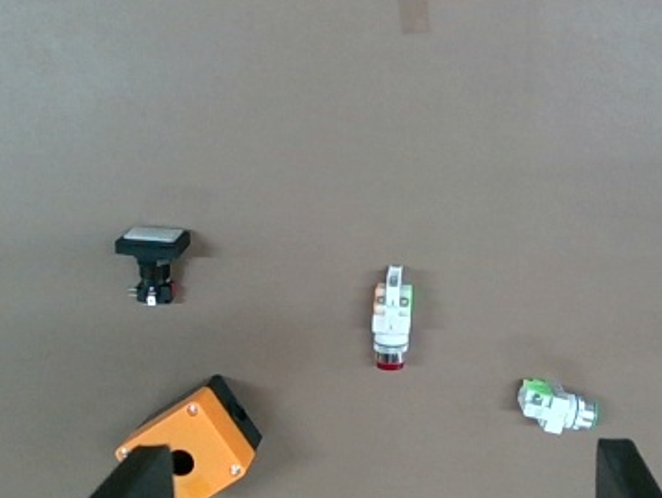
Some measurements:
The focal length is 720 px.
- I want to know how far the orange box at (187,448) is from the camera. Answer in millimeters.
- 588 millimetres
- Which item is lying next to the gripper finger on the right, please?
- The white and green part
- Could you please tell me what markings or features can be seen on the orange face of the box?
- The orange face has a dark round hole and silver-coloured screws near its corners.
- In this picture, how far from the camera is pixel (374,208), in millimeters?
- 602 millimetres
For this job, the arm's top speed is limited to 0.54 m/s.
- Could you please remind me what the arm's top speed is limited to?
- The arm's top speed is limited to 0.54 m/s.
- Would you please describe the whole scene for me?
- Several small parts are spread out on a plain brownish surface, including a black part with a pale rectangular top, two mostly white parts with coloured details, and an orange and black box. Dark gripper fingers are visible at the lower edge of the view.
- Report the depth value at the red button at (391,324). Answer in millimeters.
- 582 millimetres
